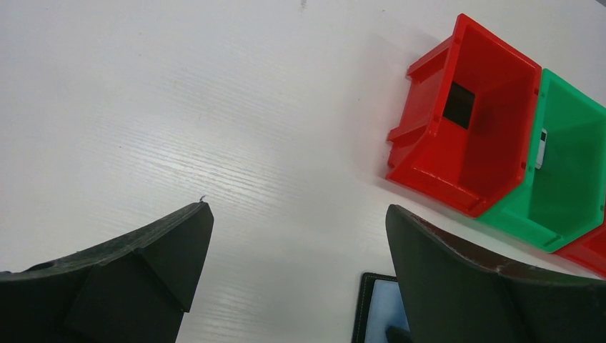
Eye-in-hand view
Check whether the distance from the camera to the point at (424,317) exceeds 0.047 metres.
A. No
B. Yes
B
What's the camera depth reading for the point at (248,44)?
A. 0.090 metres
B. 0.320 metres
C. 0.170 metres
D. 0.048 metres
B
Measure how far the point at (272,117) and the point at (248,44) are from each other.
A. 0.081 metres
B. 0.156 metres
A
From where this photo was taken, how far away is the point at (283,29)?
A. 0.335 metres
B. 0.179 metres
A
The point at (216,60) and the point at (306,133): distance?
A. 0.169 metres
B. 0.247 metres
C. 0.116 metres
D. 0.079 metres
C
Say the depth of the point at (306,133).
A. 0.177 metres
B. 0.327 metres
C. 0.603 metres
B
